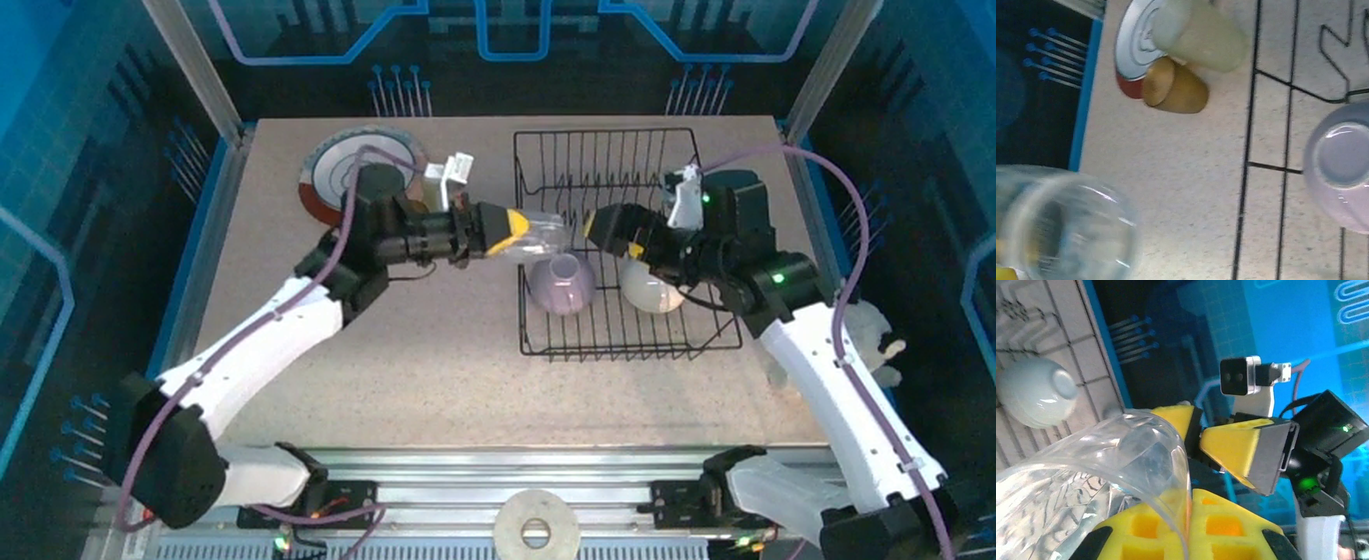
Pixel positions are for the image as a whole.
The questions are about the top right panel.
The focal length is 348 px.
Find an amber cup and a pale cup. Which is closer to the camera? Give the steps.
Amber cup: pixel (1176, 86), depth ~ 45.7 cm
Pale cup: pixel (1199, 29), depth ~ 40.4 cm
Comparison: 40.4 < 45.7
Closer: pale cup
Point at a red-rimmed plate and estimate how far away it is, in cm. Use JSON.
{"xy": [1135, 51], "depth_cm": 63.8}
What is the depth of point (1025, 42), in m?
0.78
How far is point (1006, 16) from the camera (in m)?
0.75
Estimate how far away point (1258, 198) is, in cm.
41.7
